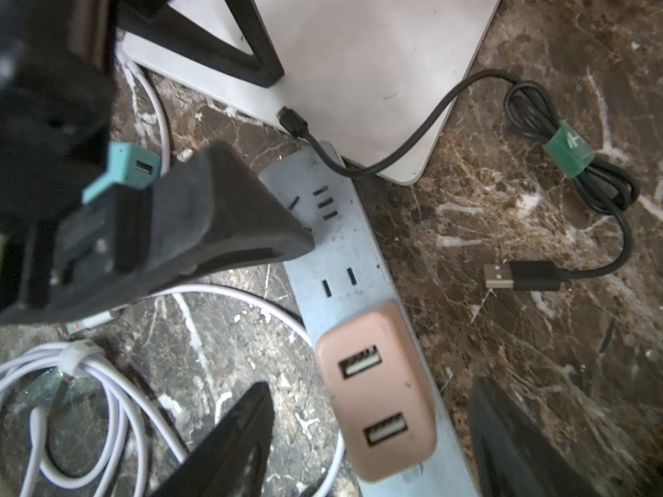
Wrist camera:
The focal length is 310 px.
Question: How far above or below the gripper's pointing line does the pale grey power strip @ (339, 278) sit in the in-hand camera?
Answer: Looking through the wrist camera, the vertical separation between the gripper's forward line and the pale grey power strip @ (339, 278) is 0.2 cm up.

Question: From the wrist camera view, how far is the black USB plug @ (523, 276) from the fingertips?
Answer: Right now, the black USB plug @ (523, 276) is 9.2 cm from the gripper tips.

Question: What lateral offset separates the pale grey power strip @ (339, 278) from the gripper's fingertips?
Answer: In the left-right direction, the pale grey power strip @ (339, 278) is displaced from the claw by 1.6 cm left.

Question: What's the depth to the pale grey power strip @ (339, 278)?
Answer: The pale grey power strip @ (339, 278) lies at roughly 14.2 cm from the camera.

